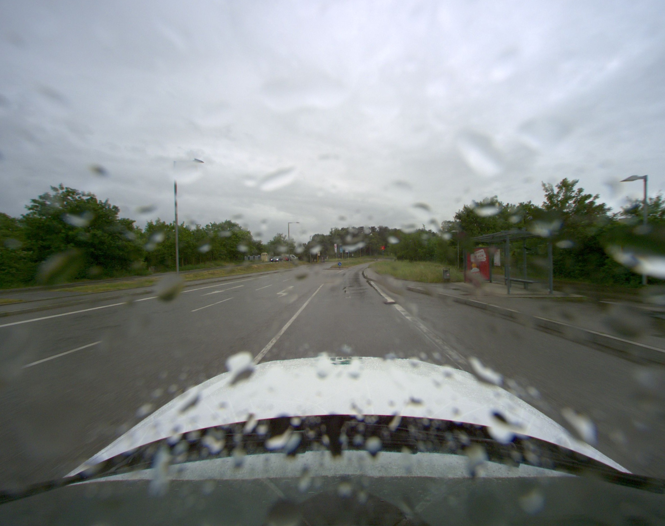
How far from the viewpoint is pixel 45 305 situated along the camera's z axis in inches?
337

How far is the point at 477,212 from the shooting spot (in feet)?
99.0

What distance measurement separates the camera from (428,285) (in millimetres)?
12907

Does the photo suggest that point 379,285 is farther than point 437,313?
Yes

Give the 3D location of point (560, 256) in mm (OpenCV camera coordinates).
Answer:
(13468, -362, 14491)

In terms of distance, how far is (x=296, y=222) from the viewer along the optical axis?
44.9 meters

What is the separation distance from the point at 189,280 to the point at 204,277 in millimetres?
2754

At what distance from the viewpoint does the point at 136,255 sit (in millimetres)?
24273

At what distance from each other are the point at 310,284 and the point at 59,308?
11341 mm

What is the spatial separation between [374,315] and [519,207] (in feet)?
120

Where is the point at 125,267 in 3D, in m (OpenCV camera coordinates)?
(-18.87, 0.38, 23.47)

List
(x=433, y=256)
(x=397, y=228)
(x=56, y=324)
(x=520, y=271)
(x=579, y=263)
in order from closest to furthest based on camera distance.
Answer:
(x=56, y=324) < (x=579, y=263) < (x=520, y=271) < (x=433, y=256) < (x=397, y=228)

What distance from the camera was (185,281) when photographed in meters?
17.9

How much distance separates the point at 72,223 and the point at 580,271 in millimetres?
32655

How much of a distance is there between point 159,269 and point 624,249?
40961 millimetres

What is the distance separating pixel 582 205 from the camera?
14284 millimetres

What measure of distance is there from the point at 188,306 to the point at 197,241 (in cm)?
2855

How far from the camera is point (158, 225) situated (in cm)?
3283

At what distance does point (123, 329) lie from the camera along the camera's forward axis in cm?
590

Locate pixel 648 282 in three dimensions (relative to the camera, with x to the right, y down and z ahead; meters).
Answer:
(13.39, 0.80, 10.32)

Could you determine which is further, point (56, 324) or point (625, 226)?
point (625, 226)

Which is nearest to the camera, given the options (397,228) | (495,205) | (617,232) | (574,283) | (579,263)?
(617,232)
